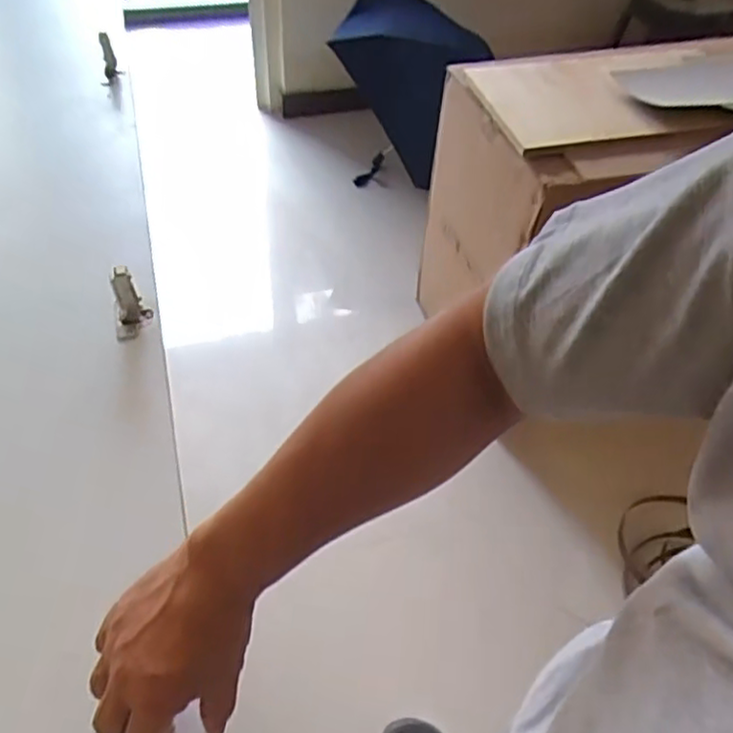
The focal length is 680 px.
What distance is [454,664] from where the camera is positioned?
116.7 cm

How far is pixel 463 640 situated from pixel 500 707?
130mm

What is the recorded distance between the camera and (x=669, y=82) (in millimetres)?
1352

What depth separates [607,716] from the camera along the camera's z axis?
298 millimetres

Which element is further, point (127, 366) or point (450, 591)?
point (450, 591)

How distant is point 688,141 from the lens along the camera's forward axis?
48.50 inches

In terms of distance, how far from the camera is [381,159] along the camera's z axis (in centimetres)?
226.9

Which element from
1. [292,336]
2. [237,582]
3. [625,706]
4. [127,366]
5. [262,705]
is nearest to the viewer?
[625,706]

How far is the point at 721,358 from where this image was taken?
26.3cm

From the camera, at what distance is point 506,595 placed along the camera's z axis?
1.181m

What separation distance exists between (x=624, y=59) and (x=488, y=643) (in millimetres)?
1119

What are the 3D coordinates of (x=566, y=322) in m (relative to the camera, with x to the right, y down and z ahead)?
(0.091, -0.020, 0.309)

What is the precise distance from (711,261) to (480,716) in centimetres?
111.4

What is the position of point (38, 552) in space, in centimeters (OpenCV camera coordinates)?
(-34.5, 19.6, 71.2)

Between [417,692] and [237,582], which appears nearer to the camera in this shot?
[237,582]

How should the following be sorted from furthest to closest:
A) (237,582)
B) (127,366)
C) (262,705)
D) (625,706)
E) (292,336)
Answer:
(292,336) > (262,705) > (127,366) > (237,582) > (625,706)

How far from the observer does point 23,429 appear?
0.770 m

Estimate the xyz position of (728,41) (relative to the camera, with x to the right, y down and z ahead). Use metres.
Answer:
(0.767, -0.688, 1.436)

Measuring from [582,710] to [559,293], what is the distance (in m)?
0.195

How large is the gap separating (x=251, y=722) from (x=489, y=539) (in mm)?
483

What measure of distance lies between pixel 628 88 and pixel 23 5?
3.959 ft

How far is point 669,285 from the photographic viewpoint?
0.274 m

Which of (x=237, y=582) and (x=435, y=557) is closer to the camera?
(x=237, y=582)
